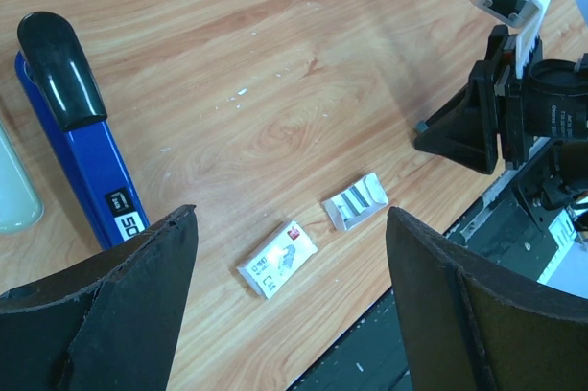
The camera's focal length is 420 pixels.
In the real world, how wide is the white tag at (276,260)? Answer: 3.1 centimeters
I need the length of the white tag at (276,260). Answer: 5.7 centimeters
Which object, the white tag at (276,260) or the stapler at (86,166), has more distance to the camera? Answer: the white tag
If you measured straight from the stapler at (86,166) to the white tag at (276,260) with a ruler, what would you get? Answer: 14.4 centimeters
